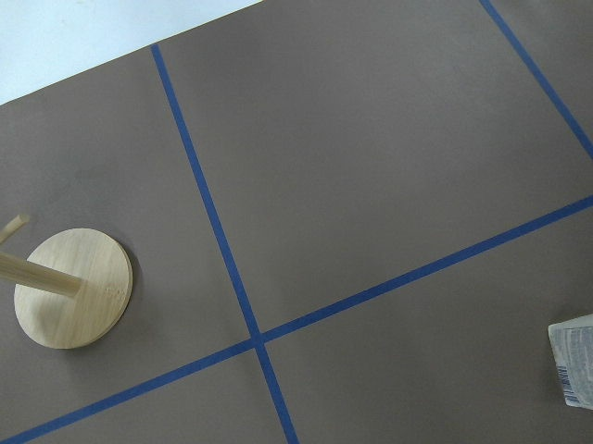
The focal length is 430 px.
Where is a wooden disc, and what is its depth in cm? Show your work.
Location: (58, 321)
Opposite edges: (49, 346), (99, 231)
Size in pixels = √((99 - 49)² + (346 - 231)²) = 125 px
Real size ≈ 12.6 cm
Depth = focal length × real size / size in pixels = 430 × 12.6 / 125 = 43.3 cm
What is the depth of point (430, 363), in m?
0.41
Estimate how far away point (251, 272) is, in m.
0.45
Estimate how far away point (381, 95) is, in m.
0.50
